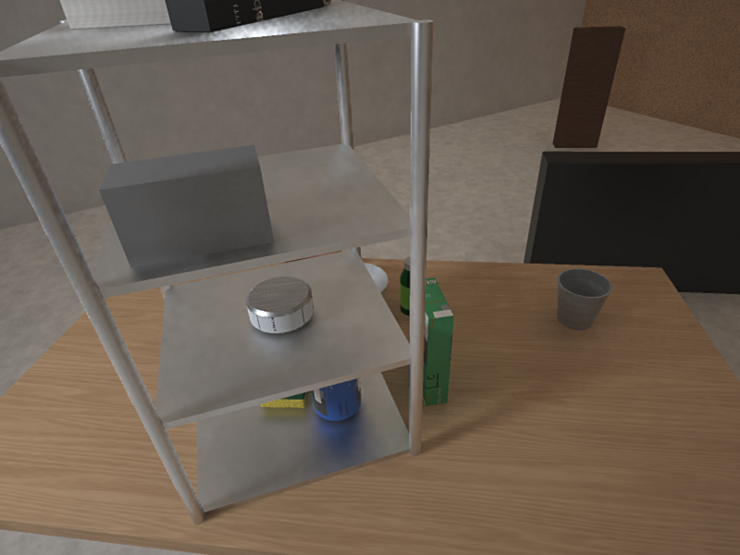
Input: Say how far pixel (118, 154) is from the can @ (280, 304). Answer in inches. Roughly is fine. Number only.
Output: 11
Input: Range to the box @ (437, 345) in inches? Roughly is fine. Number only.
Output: 25
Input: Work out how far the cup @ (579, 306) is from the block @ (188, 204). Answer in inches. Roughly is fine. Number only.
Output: 26
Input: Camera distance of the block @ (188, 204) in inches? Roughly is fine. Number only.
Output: 15
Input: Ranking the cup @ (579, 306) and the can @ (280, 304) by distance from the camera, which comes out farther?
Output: cup
